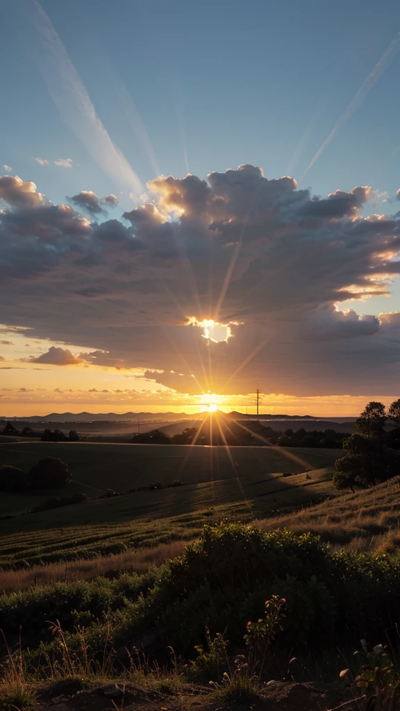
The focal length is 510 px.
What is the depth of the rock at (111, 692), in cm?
482.0
